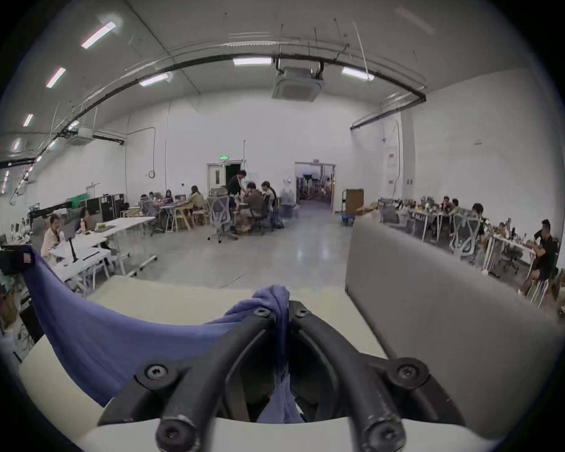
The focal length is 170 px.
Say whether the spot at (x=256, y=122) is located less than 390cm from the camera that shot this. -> no
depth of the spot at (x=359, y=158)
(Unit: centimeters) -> 669.7cm
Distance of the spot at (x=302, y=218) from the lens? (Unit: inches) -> 241.1in
